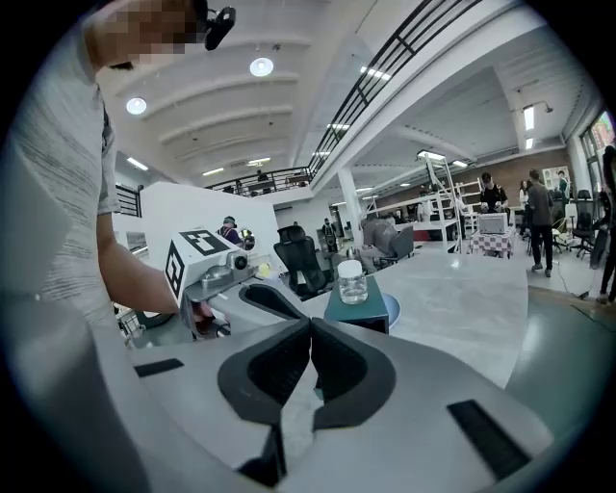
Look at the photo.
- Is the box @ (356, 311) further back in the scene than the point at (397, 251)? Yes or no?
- No
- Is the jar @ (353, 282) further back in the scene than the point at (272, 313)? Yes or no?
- Yes
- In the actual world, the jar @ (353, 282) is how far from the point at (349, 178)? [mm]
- ~3579 millimeters
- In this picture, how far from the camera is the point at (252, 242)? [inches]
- ~140.8 inches
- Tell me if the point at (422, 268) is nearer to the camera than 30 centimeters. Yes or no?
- No
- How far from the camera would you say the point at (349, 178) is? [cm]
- ~335.7 centimeters
